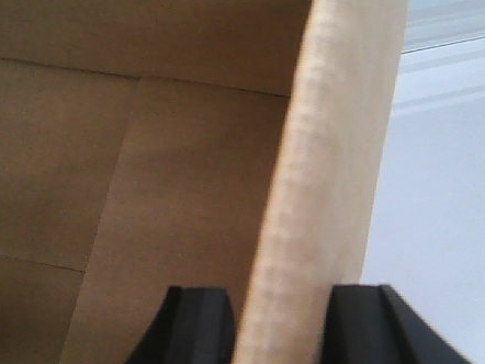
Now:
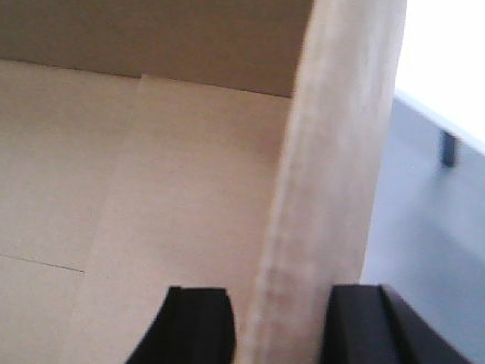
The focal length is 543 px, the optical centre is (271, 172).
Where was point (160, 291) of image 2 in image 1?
[161, 290]
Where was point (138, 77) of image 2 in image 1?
[138, 77]
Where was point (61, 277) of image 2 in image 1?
[63, 277]
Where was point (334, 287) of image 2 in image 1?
on the gripper
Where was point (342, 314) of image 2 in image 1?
on the gripper
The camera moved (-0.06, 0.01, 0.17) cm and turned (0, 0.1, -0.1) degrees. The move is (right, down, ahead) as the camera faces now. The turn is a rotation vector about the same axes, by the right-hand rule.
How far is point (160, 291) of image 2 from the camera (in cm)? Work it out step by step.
In image 1: (161, 290)
Lens distortion: small
With the camera's turn undone = (161, 290) rotated by (0, -0.1, 0.1) degrees = (160, 290)
Shift in y = 290 - 291 = -1 px, too small to triangulate
Depth ≈ 31.5 cm
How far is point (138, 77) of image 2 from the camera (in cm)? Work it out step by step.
In image 1: (138, 77)
Lens distortion: small
With the camera's turn undone = (138, 77) rotated by (0, -0.1, 0.1) degrees = (137, 77)
Shift in x = 137 - 138 = -1 px, too small to triangulate
Depth ≈ 35.2 cm
